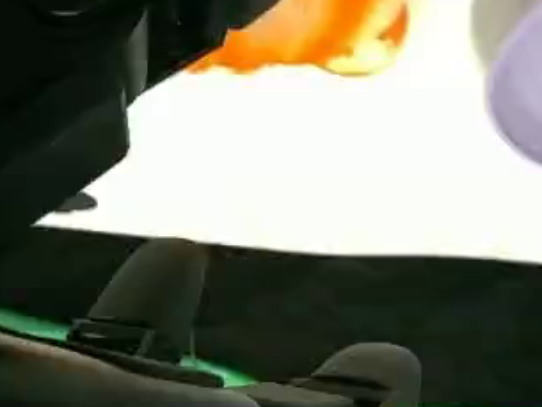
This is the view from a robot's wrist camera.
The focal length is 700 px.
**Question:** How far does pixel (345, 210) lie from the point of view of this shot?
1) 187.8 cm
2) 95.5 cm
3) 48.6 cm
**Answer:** 3

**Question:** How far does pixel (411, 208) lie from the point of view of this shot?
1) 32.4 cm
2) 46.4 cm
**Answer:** 2

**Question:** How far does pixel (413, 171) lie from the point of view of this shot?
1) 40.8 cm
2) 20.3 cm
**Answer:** 1

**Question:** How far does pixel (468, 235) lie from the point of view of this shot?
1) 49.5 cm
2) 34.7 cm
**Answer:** 1

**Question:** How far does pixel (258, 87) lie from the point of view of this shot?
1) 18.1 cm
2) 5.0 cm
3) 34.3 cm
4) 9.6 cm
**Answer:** 3

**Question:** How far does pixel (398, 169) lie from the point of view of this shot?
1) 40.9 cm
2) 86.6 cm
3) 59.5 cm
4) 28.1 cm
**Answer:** 1

